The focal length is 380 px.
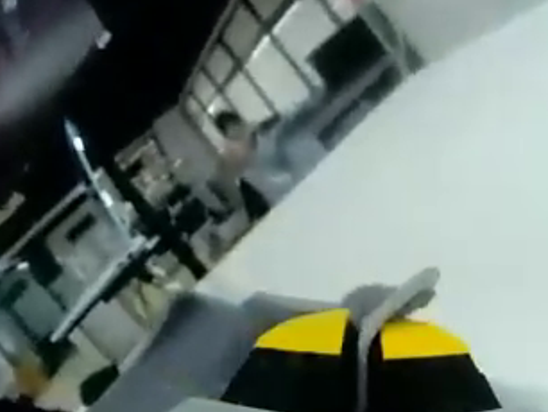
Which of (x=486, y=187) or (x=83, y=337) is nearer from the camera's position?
(x=486, y=187)

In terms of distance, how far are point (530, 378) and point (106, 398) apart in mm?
573

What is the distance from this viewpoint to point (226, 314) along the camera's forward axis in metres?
0.47

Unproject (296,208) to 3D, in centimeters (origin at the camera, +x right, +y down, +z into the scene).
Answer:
(3.9, 0.5, 66.3)

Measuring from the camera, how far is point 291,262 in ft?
1.51

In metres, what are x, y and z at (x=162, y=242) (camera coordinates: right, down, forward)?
(-0.239, 0.083, 0.784)

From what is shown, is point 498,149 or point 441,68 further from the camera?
point 441,68

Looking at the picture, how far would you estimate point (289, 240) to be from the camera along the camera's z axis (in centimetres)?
54.0

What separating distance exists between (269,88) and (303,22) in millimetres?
1226

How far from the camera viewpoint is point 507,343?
14.9 centimetres

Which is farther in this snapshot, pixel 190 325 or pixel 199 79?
pixel 199 79

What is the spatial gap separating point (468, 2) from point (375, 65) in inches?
32.56

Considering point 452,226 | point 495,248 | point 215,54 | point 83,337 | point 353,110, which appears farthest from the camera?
point 215,54

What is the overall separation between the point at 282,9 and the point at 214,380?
14.290ft

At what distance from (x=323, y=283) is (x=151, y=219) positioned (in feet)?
1.82

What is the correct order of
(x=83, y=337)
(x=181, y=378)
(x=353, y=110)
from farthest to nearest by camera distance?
1. (x=83, y=337)
2. (x=353, y=110)
3. (x=181, y=378)

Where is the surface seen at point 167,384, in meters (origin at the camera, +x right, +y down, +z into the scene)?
(-0.132, 0.211, 0.402)

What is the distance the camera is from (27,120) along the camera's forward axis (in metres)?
0.66

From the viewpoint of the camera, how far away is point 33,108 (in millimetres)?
645

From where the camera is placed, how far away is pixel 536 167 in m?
0.23

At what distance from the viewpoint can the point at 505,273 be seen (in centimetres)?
18.6

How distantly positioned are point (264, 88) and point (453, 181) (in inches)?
196.11

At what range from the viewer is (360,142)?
73.6cm
